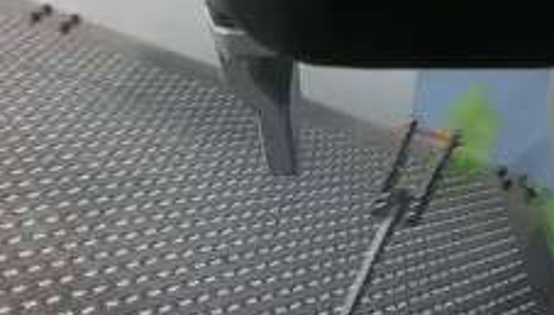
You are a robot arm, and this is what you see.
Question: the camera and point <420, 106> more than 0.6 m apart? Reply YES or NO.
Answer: YES

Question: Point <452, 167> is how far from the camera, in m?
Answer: 0.797 m

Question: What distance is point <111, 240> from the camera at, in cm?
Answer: 51.2 cm

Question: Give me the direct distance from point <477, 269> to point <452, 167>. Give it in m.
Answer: 0.195 m

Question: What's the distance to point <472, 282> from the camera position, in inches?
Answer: 23.8 in

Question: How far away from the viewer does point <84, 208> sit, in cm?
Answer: 53.3 cm

